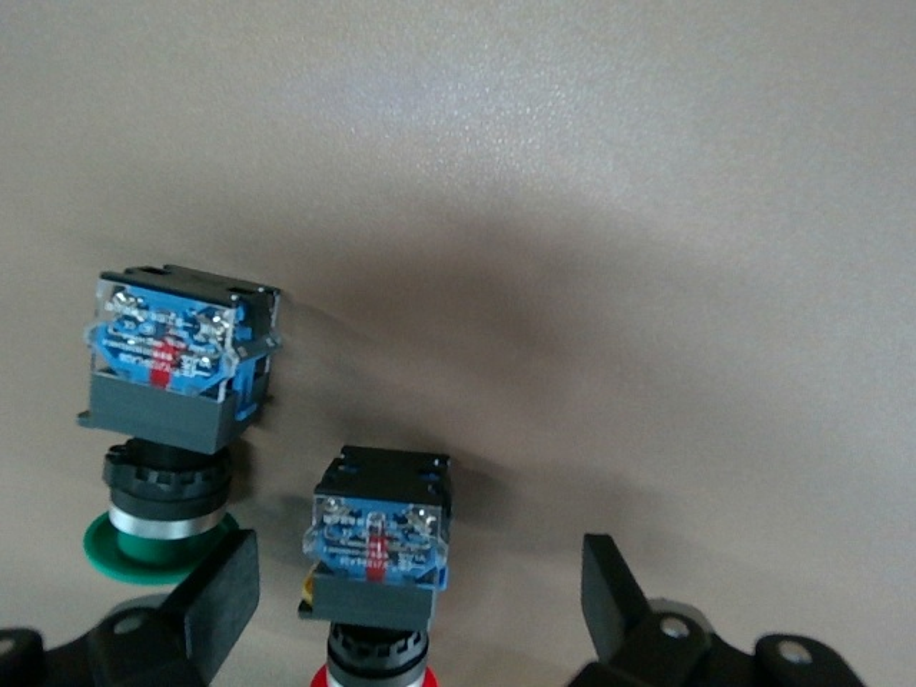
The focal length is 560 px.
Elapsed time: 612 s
How big is the gap between the gripper tips and the red button near [375, 537]? Answer in meters. Digits only.
0.030
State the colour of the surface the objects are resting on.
Greyish beige
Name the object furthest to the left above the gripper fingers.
A green push-button switch
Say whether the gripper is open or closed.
The gripper is open.
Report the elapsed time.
612 s
